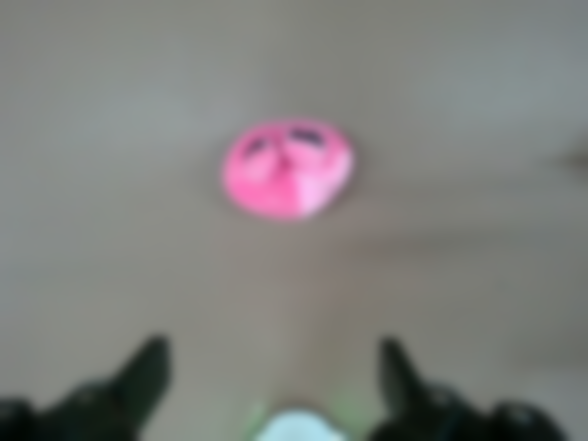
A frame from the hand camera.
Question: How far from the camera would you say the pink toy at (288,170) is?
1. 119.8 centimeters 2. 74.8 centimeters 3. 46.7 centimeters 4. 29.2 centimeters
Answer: 3

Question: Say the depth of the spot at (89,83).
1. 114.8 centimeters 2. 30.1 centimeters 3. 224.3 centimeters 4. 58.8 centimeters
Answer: 4

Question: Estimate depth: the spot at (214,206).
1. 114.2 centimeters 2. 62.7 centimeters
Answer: 2

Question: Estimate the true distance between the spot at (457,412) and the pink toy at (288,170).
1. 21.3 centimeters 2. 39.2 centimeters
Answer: 2

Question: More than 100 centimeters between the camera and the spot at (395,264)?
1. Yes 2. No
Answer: 2

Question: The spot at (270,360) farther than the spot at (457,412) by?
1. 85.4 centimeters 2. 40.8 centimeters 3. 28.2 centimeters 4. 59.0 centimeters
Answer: 4

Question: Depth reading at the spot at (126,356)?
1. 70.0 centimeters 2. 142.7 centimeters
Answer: 1

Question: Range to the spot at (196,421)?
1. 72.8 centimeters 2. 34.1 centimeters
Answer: 1

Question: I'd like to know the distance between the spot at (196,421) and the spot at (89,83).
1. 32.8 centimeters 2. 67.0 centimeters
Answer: 2

